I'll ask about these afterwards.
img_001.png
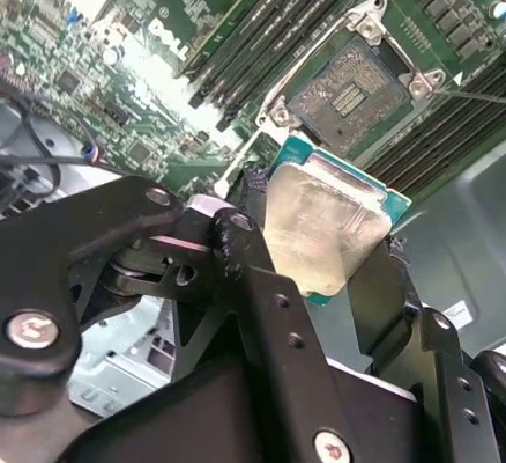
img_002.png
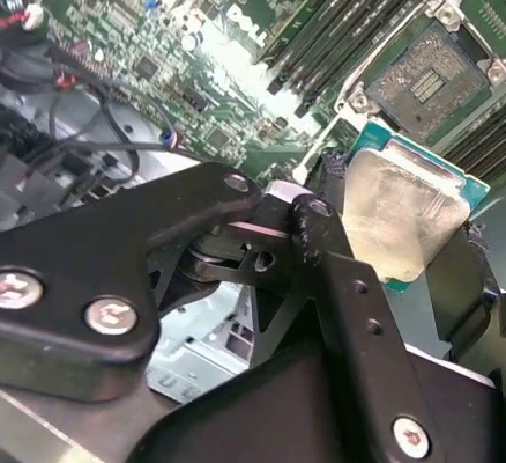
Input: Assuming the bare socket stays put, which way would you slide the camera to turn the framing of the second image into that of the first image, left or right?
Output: right
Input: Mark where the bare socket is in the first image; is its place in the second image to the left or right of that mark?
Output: right
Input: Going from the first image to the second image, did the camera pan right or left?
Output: left
